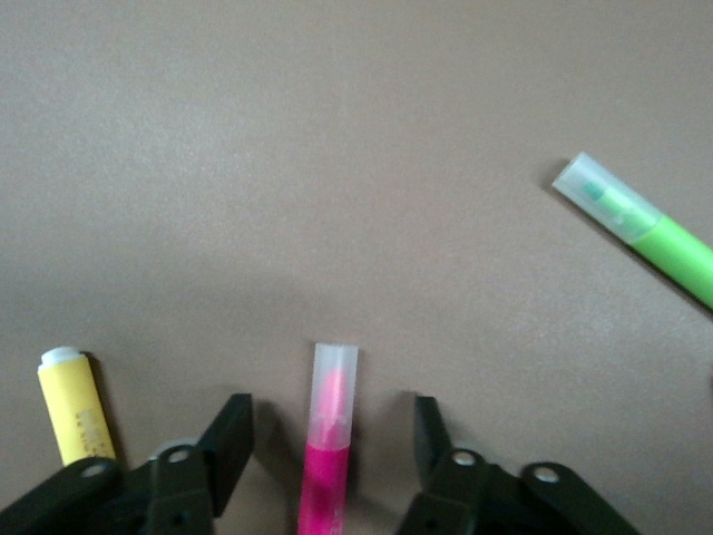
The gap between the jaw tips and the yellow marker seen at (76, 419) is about 3.6 in.
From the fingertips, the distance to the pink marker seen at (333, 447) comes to 0.7 in.
